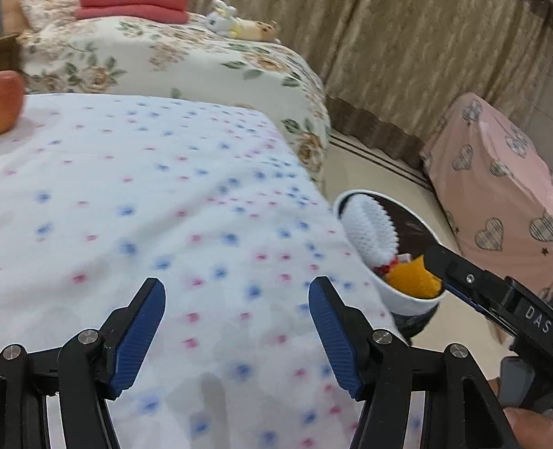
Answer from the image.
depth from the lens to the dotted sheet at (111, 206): 20 cm.
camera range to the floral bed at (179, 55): 81 cm.
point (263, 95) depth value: 86 cm.
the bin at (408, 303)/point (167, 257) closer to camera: Point (167, 257).
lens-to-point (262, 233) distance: 25 cm.
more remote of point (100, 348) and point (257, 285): Point (257, 285).
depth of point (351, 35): 157 cm.
